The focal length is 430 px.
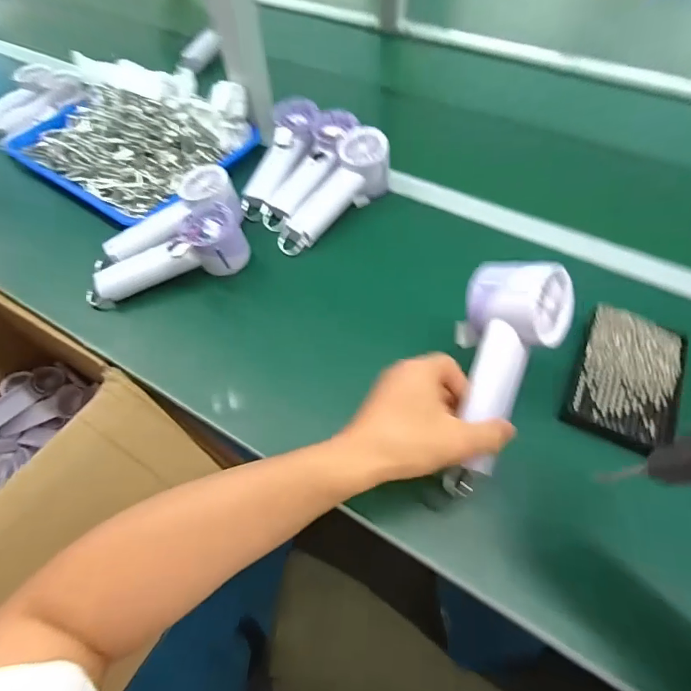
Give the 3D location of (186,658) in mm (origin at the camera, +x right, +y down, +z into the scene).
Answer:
(-343, 673, 935)

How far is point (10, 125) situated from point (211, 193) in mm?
486

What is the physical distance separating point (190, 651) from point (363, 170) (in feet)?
3.394

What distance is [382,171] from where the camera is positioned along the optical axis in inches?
22.14

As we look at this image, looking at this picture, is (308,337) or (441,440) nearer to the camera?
(441,440)

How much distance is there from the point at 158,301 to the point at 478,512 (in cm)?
46.6

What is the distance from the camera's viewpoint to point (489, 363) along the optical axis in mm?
349

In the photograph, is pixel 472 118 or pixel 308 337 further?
pixel 472 118

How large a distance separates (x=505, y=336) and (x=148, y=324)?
1.396 feet

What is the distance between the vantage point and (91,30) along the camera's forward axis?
5.186 feet

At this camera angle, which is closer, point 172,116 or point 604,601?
point 604,601

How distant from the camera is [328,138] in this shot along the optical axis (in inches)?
23.03

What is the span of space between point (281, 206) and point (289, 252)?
7.6cm

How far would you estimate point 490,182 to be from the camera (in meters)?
1.059

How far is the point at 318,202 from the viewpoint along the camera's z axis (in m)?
0.549

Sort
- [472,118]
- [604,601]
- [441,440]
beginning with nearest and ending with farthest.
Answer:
[441,440] → [604,601] → [472,118]

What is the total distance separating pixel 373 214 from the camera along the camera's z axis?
0.593 m

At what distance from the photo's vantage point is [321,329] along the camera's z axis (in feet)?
1.938

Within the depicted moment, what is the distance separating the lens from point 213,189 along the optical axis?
535 millimetres

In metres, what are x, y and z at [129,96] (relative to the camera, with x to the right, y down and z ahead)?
(-0.343, -0.396, 0.681)

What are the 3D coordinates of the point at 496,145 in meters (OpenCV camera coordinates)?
(0.351, -0.466, 1.002)

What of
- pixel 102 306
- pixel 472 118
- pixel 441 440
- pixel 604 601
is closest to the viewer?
pixel 441 440

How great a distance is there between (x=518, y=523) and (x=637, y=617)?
0.403ft
